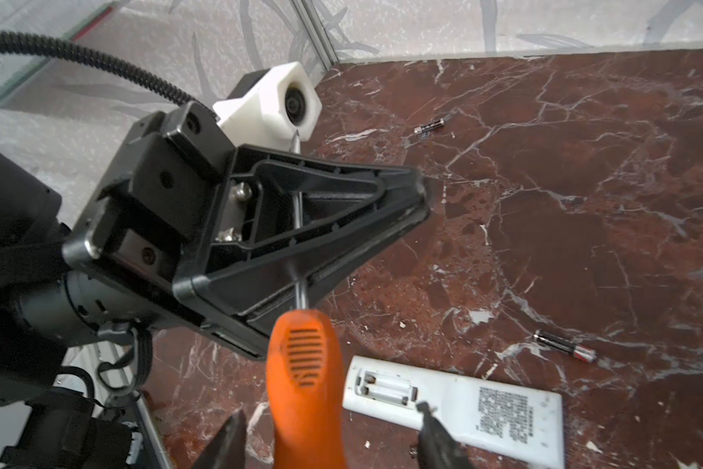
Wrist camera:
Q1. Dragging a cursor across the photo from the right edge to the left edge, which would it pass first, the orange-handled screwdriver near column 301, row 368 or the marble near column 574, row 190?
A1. the marble

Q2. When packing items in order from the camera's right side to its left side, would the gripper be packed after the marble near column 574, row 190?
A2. yes

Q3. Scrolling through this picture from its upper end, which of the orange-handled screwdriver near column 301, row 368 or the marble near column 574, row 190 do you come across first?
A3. the marble

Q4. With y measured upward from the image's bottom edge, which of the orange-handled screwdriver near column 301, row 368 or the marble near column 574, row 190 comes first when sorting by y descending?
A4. the marble

